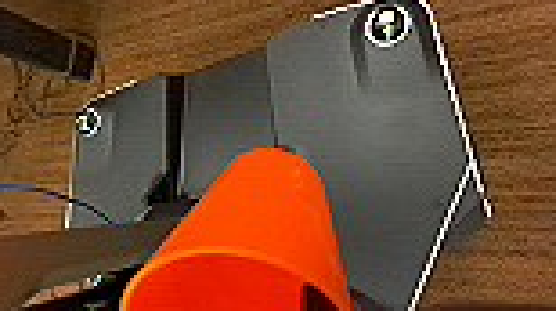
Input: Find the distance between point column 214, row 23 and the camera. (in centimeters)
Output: 70.0 centimeters.
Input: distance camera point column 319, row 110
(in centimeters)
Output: 44.0 centimeters.
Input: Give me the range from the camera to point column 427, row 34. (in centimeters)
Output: 40.0 centimeters.
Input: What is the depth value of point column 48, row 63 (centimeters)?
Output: 87.1 centimeters.
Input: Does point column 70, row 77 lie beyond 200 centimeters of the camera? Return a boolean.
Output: False
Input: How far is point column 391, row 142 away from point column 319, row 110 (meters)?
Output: 0.104 meters.
